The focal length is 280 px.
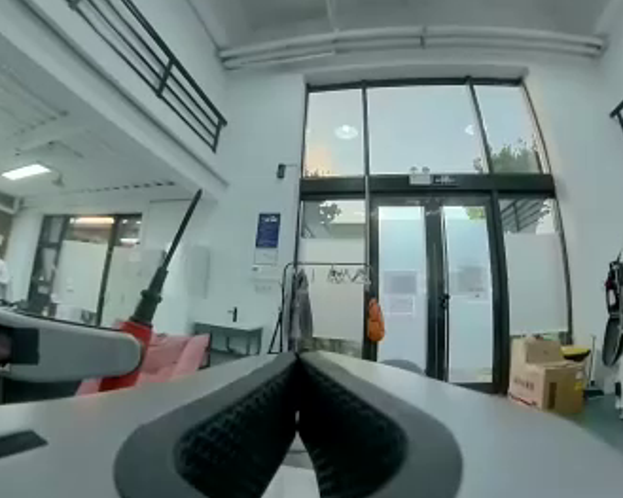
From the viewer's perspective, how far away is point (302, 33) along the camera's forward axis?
3713mm

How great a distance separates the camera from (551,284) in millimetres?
3014

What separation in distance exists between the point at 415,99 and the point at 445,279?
2.531 meters

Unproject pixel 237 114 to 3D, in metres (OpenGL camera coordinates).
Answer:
(-1.096, 1.968, -3.840)

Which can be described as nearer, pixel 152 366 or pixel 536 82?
pixel 152 366

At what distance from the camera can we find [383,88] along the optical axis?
12.299 feet

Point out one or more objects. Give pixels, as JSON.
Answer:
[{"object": "screwdriver", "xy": [142, 332]}]

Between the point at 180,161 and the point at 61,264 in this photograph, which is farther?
the point at 61,264

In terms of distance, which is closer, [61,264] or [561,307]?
[561,307]

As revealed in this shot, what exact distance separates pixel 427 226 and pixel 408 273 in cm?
62.2

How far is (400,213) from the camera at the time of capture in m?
3.419

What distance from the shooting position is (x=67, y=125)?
1.995 metres

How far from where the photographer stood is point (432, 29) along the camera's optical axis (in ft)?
9.954

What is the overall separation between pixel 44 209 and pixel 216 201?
4.019 m

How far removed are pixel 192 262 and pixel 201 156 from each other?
1.265m

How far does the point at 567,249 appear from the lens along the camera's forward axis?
2950 millimetres

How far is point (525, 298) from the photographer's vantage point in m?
3.056

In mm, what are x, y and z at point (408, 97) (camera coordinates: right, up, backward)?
(1422, 2152, -3665)
